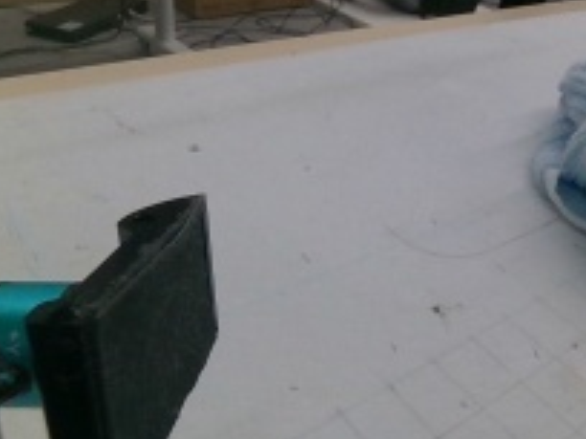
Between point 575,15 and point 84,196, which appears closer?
point 84,196

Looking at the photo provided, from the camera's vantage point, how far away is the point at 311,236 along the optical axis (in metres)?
0.270

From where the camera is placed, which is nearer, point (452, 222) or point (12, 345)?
point (12, 345)

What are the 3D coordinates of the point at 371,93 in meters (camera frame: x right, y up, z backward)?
(0.051, 0.081, -0.396)

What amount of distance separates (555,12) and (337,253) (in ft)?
1.532

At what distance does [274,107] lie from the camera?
0.371m

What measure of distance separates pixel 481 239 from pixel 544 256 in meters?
0.028

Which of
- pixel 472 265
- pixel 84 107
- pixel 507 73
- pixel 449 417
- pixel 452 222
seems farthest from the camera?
pixel 507 73

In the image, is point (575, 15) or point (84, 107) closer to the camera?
point (84, 107)

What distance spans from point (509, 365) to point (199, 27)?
2.313 m

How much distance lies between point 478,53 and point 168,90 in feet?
0.800

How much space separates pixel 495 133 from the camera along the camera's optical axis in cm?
36.0

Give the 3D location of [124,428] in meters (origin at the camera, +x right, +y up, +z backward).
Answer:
(-0.018, -0.023, -0.073)

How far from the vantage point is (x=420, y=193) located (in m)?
0.300

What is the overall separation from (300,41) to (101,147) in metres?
0.201

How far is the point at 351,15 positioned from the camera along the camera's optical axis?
253.8 centimetres

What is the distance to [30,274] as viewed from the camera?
244 millimetres

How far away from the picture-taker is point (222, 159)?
0.319 metres

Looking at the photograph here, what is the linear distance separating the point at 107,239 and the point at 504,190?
0.616 ft

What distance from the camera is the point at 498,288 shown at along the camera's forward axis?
0.245 metres

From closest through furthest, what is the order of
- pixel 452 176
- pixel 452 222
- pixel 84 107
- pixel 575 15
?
pixel 452 222
pixel 452 176
pixel 84 107
pixel 575 15

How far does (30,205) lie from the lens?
11.01 inches

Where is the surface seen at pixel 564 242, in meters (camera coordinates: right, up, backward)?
(0.124, -0.011, -0.272)
